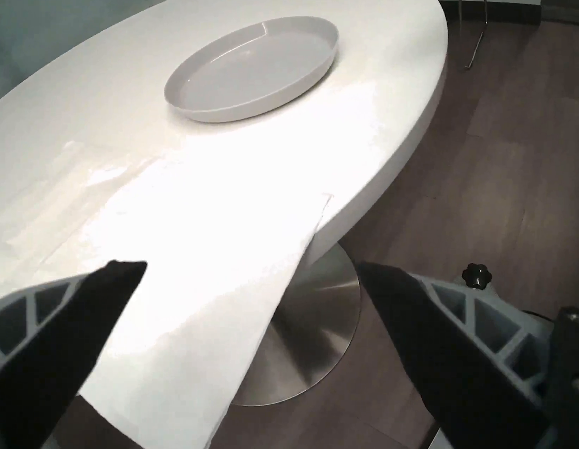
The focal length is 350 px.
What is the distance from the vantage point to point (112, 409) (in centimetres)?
16.1

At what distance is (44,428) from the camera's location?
6.2 centimetres

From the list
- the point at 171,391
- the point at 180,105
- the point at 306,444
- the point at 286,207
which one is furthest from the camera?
the point at 306,444

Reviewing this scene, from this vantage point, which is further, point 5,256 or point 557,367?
point 5,256

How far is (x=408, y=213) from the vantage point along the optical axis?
3.540ft

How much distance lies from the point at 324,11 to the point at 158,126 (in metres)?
0.259

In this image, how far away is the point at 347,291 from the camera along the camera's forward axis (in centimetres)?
96.4

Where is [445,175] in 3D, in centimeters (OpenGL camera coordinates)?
(51.4, 15.3, -112.7)

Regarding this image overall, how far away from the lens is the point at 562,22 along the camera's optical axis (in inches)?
59.55

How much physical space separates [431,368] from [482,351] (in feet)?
0.057

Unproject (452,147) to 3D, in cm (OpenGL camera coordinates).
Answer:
(57.8, 26.3, -119.8)

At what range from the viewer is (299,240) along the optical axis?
195mm

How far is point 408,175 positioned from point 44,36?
118.9 centimetres

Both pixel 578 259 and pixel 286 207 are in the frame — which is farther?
pixel 578 259

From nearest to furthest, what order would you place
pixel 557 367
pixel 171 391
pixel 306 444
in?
pixel 557 367, pixel 171 391, pixel 306 444

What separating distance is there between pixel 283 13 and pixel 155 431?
0.486 metres

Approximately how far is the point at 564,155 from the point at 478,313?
130.9 cm

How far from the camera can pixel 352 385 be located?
2.755ft

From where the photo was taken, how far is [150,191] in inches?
10.10

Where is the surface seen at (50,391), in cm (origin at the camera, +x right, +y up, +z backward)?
(-5.0, -3.7, -6.5)

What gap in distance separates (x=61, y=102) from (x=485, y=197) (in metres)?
1.117

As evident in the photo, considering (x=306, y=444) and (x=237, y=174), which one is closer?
(x=237, y=174)

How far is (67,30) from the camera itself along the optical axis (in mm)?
786
